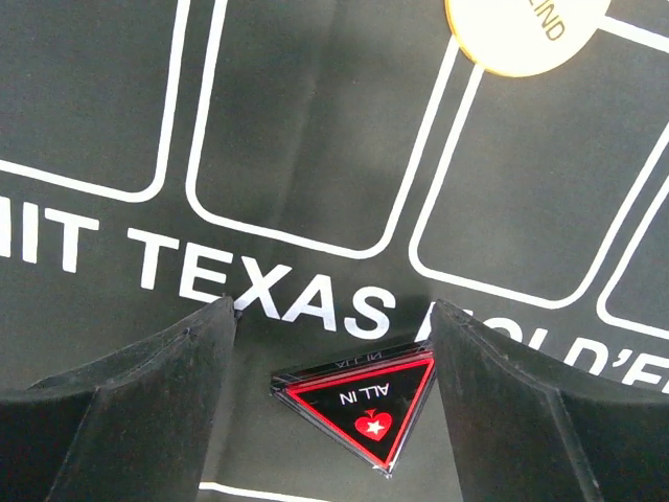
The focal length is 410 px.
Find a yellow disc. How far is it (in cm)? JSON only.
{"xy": [514, 37], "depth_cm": 12.0}
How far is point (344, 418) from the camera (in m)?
0.165
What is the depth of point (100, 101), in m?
0.124
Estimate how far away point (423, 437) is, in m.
0.180
